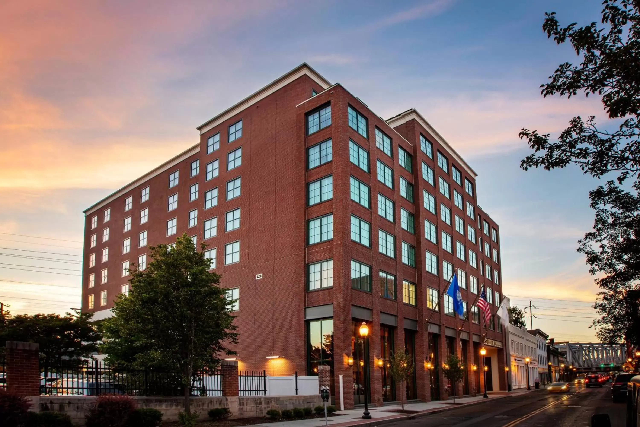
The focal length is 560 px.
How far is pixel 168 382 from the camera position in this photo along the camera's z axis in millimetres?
24688

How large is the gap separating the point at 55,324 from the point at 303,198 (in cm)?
2522

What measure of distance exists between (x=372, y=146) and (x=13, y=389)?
33111 mm

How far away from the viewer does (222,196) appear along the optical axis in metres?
50.6

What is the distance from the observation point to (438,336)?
53.9 meters

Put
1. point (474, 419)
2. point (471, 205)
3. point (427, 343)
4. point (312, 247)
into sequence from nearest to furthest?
point (474, 419) → point (312, 247) → point (427, 343) → point (471, 205)

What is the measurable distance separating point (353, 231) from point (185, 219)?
24.4m

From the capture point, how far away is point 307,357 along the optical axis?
39.7m

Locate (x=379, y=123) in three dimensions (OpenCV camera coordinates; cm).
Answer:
(507, -758, 4766)

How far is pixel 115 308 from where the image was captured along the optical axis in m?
30.0

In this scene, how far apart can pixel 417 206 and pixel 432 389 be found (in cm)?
1682

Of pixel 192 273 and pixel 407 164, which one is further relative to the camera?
pixel 407 164

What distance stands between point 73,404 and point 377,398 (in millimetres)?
26061

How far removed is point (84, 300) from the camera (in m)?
76.7

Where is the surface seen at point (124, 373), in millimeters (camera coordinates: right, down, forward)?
(-8822, 7211, 25438)

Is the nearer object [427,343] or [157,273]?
[157,273]

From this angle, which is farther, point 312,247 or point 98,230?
point 98,230

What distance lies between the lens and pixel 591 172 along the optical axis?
1284cm

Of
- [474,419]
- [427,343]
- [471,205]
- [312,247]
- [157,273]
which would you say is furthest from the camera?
[471,205]

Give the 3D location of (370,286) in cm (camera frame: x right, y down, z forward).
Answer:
(383, 547, 4238)

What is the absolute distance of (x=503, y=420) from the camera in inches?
1080

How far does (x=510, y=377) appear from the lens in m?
77.4

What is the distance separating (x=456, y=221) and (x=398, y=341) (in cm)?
2224
